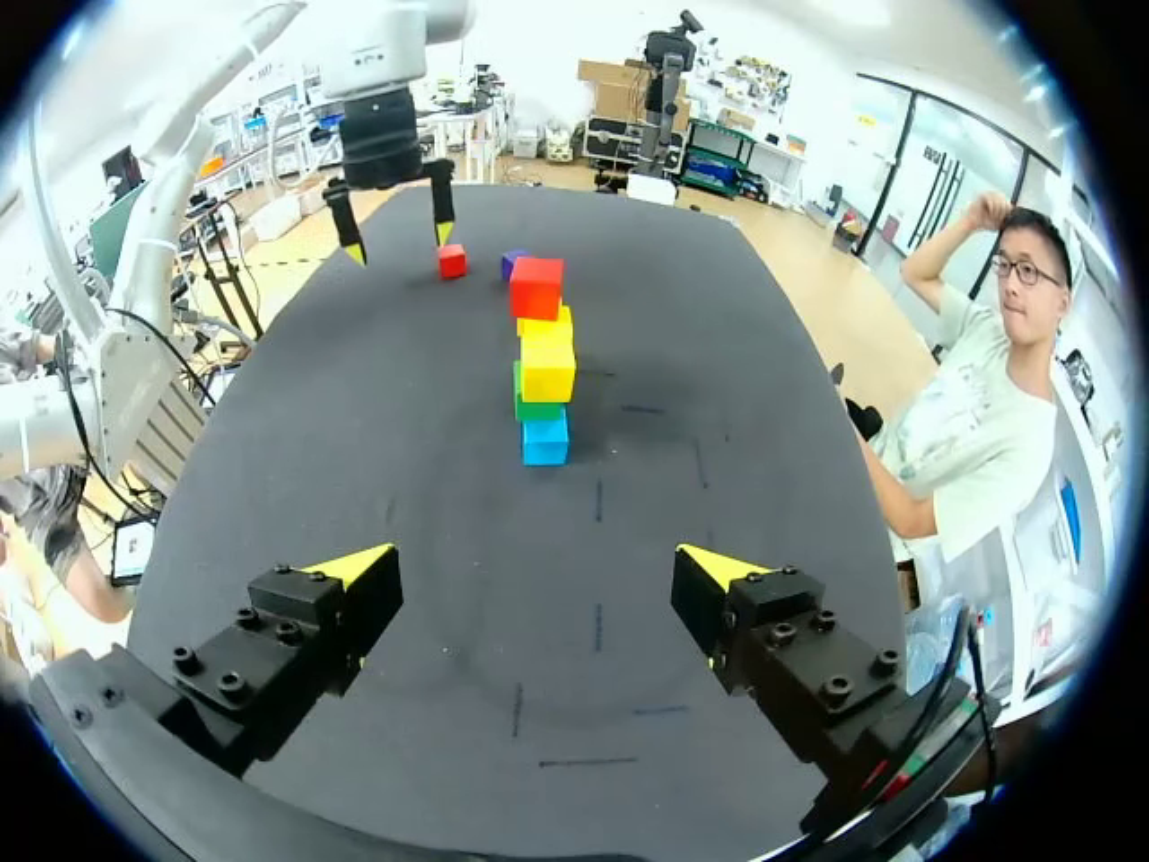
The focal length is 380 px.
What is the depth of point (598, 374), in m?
0.334
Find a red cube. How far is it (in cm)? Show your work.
Location: (535, 279)
Opposite edges: (510, 286), (560, 290)
Size in the image = sqrt((560 - 510)**2 + (290 - 286)**2) = 50 px
Physical size ~ 3.0 cm
Distance = focal length * physical size / size in the image = 380 * 3.0 / 50 = 22.8 cm
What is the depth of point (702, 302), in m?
0.421
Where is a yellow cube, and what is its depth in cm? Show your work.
Location: (548, 358)
Opposite edges: (548, 338), (548, 401)
Size in the image = 401 - 338 = 63 px
Physical size ~ 3.7 cm
Distance = focal length * physical size / size in the image = 380 * 3.7 / 63 = 22.3 cm
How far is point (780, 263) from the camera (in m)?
2.135
